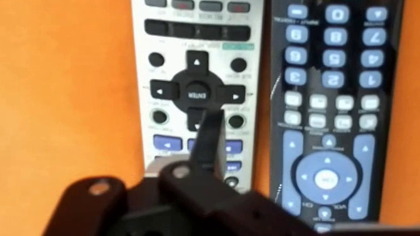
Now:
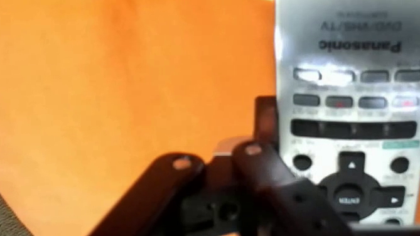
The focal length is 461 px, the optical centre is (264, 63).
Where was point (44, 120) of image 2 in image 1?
[11, 19]
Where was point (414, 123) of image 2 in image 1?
moved
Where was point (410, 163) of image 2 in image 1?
moved
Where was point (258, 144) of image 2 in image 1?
on the gripper
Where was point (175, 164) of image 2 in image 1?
on the gripper
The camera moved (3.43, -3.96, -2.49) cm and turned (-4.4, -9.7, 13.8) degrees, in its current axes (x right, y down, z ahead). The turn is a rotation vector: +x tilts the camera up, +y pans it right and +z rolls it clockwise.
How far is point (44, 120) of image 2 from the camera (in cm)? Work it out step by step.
Match in image 1: (11, 19)
Lens distortion: small
Corrected for the turn = (11, 19) rotated by (4.4, 9.7, -13.8) degrees = (96, 37)
Shift in y = 37 - 120 = -83 px
Pixels from centre = 37 - 63 = -26 px
Depth = (focal length * move down - pixels from centre * move ahead) / shift = (461 * (-3.96) - (-26) * (-2.49)) / (-83) = (-1825.56 - 64.74) / (-83) = -1890.3 / (-83) = 22.8 cm
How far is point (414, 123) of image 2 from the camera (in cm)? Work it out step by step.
Match in image 1: it moved, so can't triangulate
Depth ≈ 14.5 cm
